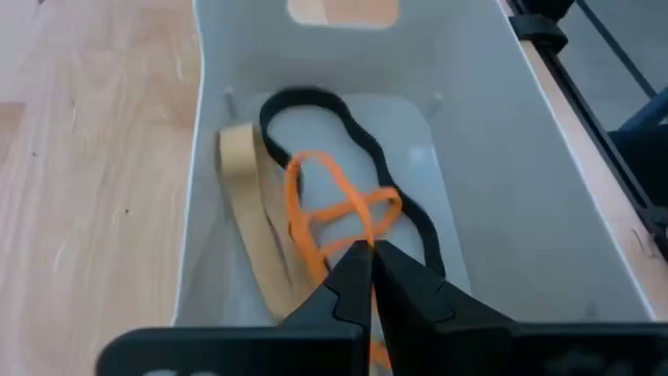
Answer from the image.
Operator: Please report the distance between the lens and the spot at (64, 229). Report lengths in inches. Use a full sentence.
Robot: The depth of the spot at (64, 229) is 6.3 inches.
Operator: Depth to the spot at (478, 250), please. Report lengths in inches. Use a full sentence.
Robot: The range from the camera to the spot at (478, 250) is 6.7 inches.
Operator: Need depth of the spot at (445, 299) from the camera. Report lengths in inches. Use a full sentence.
Robot: In this image, the depth of the spot at (445, 299) is roughly 2.6 inches.
